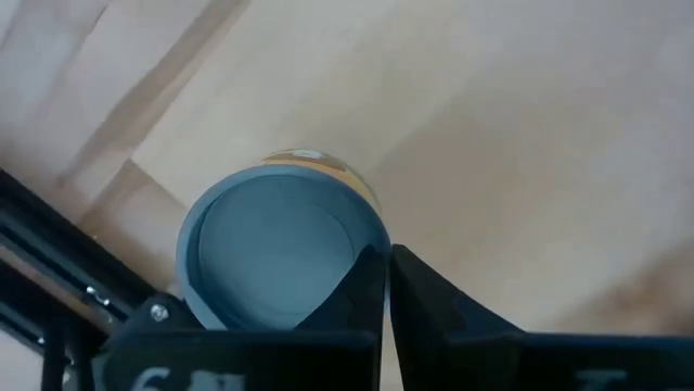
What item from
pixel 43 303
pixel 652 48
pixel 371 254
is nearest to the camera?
pixel 371 254

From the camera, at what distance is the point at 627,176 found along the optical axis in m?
0.18

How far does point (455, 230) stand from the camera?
0.632 feet

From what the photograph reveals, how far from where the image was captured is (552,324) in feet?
0.69

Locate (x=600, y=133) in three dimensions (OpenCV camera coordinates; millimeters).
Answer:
(123, -32, 171)

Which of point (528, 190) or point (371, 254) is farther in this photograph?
point (528, 190)

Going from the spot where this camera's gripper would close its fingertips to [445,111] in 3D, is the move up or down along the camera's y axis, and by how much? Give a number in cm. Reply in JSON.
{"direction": "up", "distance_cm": 6.2}

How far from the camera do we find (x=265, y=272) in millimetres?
119

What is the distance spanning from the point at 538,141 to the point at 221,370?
18.1 centimetres

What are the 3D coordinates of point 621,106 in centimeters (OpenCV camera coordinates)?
(13.0, -4.4, 16.6)

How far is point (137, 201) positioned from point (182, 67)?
80 mm

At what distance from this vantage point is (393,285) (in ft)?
0.29

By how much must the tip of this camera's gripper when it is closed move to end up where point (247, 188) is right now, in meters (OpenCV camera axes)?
(-0.043, -0.022, 0.002)

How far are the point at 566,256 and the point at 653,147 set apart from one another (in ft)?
0.23

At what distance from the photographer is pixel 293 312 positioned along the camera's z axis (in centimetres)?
12.1

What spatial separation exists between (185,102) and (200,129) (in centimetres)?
1.5

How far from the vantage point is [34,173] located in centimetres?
19.4

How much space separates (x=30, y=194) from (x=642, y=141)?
1.076 feet

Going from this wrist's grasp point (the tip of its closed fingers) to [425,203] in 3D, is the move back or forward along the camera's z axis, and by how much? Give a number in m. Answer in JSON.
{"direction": "forward", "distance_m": 0.079}

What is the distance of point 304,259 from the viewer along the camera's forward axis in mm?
117

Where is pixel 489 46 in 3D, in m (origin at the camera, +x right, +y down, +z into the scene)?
(0.064, -0.070, 0.160)

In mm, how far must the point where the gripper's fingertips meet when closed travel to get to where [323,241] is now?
20

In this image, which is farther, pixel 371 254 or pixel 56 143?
pixel 56 143

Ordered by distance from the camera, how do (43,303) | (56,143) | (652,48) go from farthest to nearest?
1. (43,303)
2. (56,143)
3. (652,48)

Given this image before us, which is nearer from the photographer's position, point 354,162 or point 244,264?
point 244,264

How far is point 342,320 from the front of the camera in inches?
2.41

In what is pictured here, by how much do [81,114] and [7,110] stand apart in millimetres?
40
